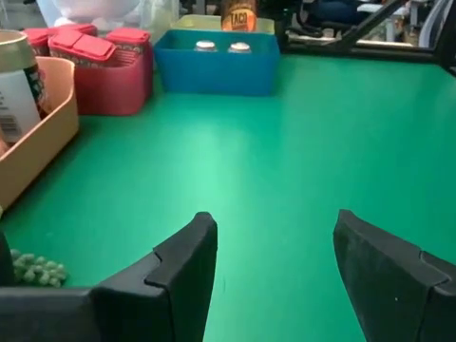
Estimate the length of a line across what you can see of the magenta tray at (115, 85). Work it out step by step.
True size: about 7.1 cm
Opposite edges: (111, 66), (119, 115)
Size in the image = sqrt((119 - 111)^2 + (115 - 66)^2) = 50 px
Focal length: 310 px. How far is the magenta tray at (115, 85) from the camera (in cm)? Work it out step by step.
Depth = focal length * true size / size in the image = 310 * 7.1 / 50 = 44.0 cm
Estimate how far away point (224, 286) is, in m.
0.250
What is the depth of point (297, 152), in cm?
41.4
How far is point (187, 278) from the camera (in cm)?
6.9
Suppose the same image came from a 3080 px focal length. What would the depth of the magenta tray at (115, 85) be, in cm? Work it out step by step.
Depth = focal length * true size / size in the image = 3080 * 7.1 / 50 = 437.4 cm
